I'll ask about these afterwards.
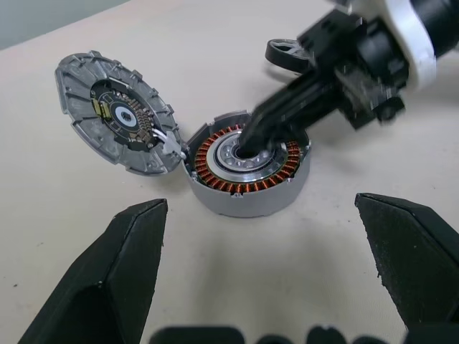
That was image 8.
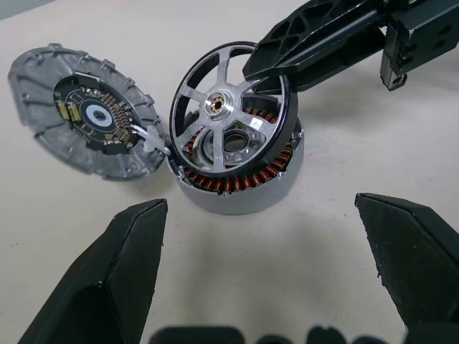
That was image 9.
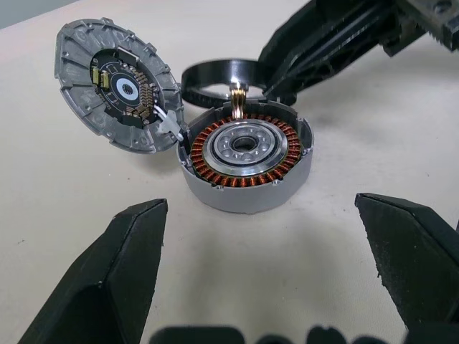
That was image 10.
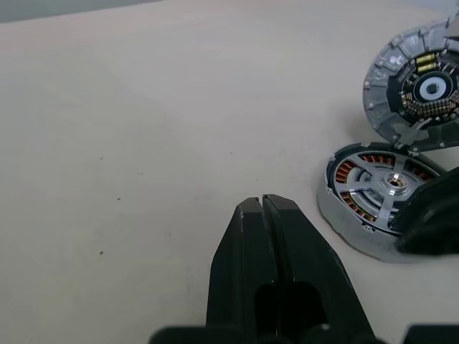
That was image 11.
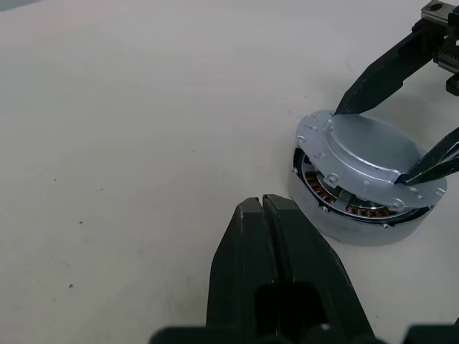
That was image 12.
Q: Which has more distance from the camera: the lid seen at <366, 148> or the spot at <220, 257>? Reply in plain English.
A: I'd go with the lid seen at <366, 148>.
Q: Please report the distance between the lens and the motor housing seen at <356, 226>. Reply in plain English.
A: About 157 mm from the camera.
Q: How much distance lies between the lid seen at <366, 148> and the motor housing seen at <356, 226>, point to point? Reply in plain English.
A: They're about 46 mm apart.
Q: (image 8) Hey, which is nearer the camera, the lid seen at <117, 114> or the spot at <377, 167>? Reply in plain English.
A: Going with the lid seen at <117, 114>.
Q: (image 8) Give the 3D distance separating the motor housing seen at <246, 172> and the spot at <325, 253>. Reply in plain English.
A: roughly 65 mm
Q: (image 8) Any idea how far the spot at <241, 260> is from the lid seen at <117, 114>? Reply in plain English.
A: It's about 105 mm.
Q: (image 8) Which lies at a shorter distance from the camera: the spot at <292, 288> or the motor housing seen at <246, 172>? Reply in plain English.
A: The spot at <292, 288> is nearer the lens.
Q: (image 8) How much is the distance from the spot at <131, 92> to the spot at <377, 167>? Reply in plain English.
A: Straight line: 167 mm.
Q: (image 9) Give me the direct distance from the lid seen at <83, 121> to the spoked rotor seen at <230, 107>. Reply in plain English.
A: 75 mm
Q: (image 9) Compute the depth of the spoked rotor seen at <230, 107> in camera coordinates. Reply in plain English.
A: It's about 157 mm away.
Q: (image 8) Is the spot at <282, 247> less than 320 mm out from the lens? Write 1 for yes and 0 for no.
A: 1
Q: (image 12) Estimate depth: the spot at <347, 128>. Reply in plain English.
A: Maybe 178 mm.
